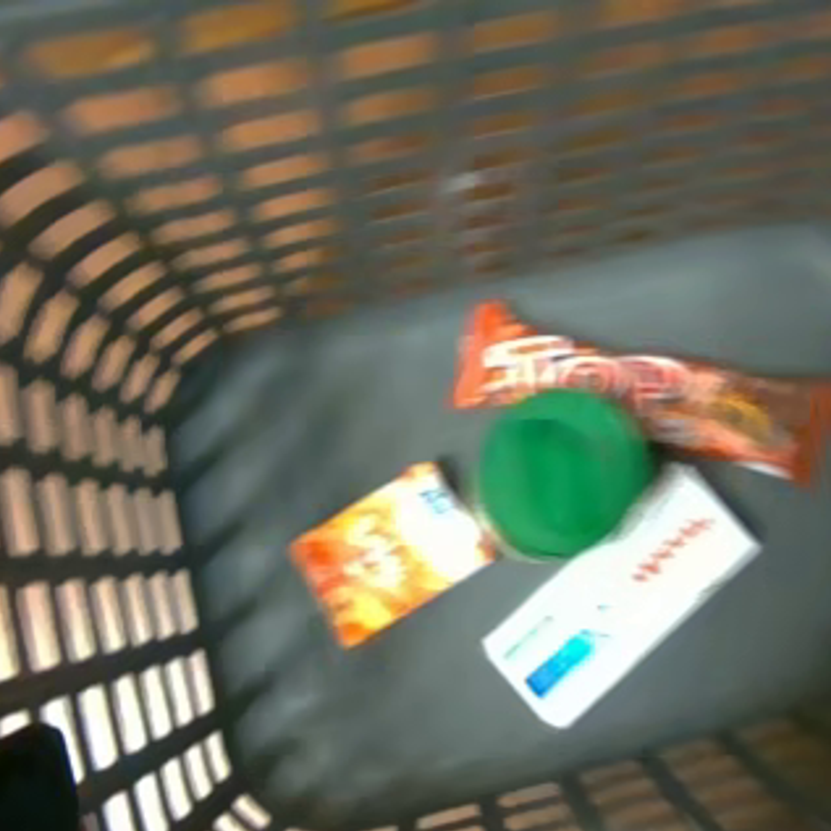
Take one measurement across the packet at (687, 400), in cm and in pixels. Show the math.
Real size ~ 18.2 cm
Opposite edges: (462, 351), (828, 431)
Apparent size = sqrt((828 - 462)**2 + (431 - 351)**2) = 375 px
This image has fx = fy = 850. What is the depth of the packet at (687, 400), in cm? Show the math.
Depth = focal length * real size / apparent size = 850 * 18.2 / 375 = 41.3 cm
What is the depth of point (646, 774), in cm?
36.4
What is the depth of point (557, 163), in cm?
31.1
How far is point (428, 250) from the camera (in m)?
0.355
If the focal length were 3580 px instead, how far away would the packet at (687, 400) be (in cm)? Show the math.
Depth = focal length * real size / apparent size = 3580 * 18.2 / 375 = 173.7 cm
